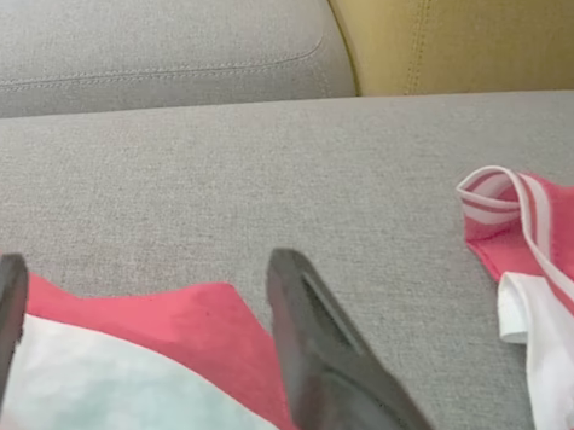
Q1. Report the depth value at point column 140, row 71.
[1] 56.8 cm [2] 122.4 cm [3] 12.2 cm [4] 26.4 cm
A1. 1

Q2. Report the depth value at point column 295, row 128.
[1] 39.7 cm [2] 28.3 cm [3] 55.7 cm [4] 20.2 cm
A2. 1

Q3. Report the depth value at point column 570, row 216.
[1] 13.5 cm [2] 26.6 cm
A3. 2

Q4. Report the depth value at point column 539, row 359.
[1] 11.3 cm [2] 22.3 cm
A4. 2

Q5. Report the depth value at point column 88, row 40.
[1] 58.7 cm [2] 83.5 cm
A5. 1

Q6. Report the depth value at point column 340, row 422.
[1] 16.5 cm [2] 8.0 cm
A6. 2

